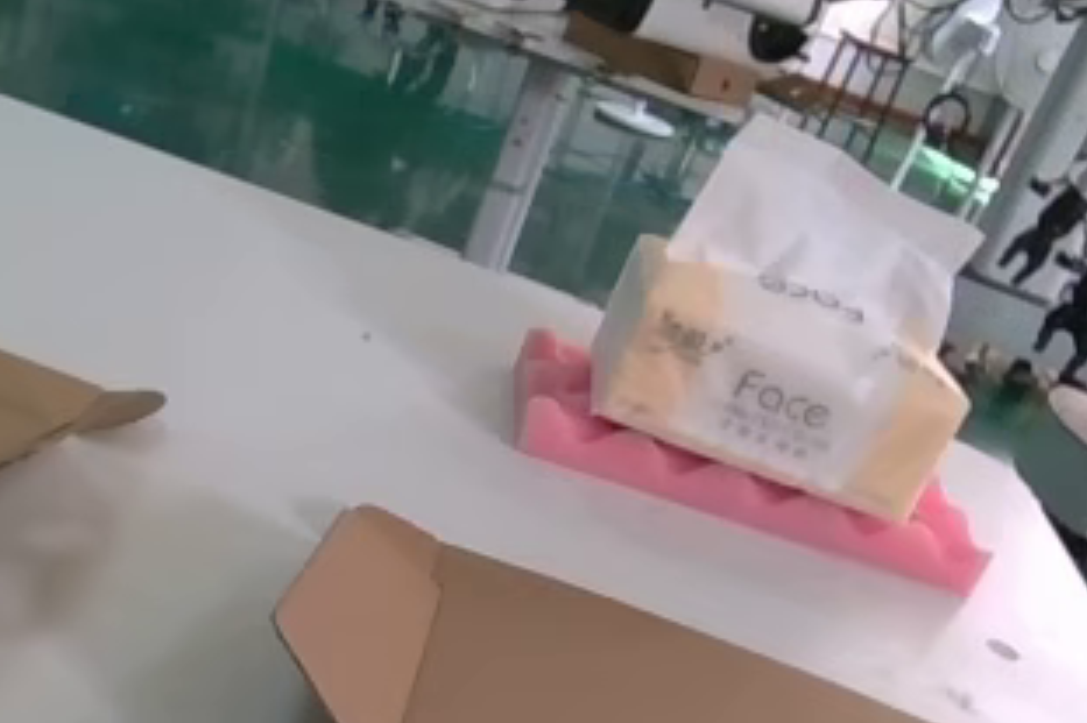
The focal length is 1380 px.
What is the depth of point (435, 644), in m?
0.439
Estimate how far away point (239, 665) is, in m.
0.460
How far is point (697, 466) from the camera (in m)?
0.653
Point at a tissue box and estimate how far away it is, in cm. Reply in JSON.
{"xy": [718, 361], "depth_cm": 62.7}
